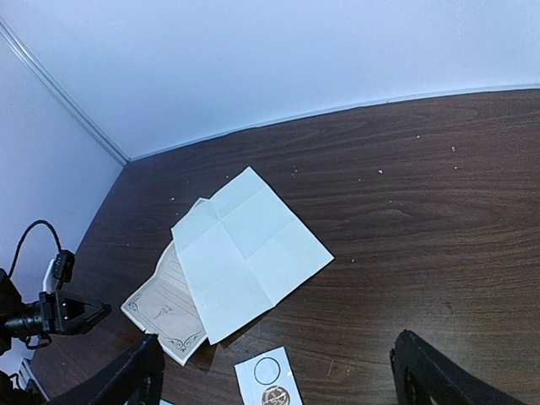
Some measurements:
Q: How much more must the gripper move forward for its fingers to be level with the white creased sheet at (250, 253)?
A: Approx. 0.266 metres
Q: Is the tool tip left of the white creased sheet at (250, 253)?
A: No
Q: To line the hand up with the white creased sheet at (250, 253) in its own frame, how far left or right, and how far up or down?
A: 0.035 metres to the left, 0.137 metres down
